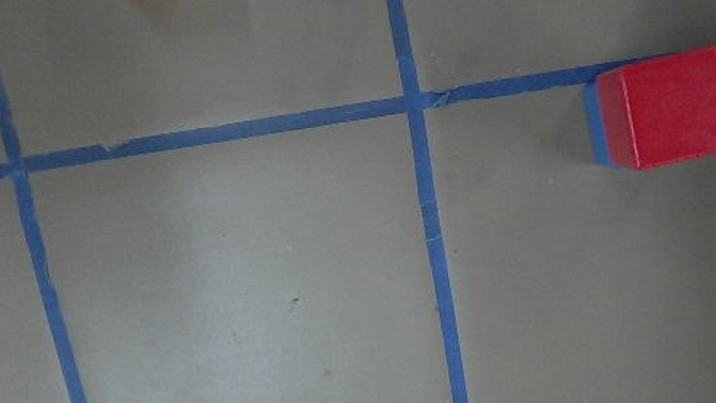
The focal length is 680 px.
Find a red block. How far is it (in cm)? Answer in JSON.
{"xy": [665, 106], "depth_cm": 32.4}
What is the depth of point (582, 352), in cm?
44.3
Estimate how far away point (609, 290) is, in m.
0.435
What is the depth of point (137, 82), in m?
0.404
